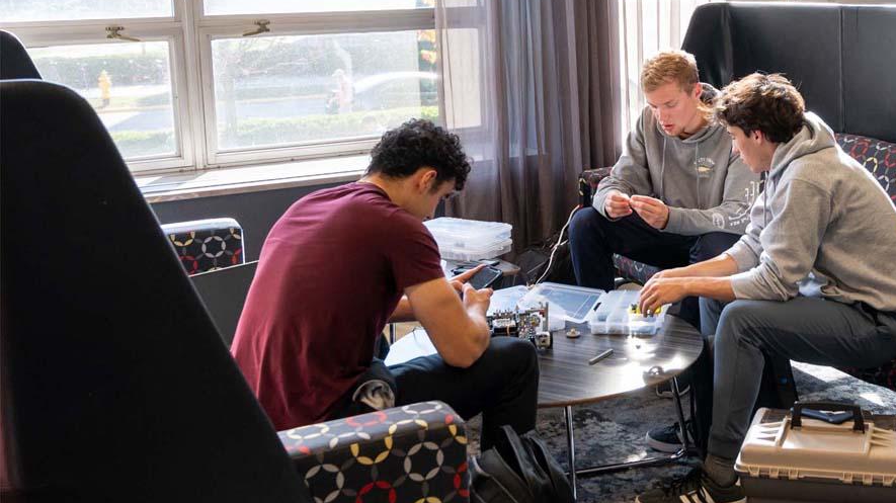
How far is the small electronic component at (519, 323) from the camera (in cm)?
290.2
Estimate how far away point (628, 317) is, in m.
3.010
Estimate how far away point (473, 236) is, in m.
3.877
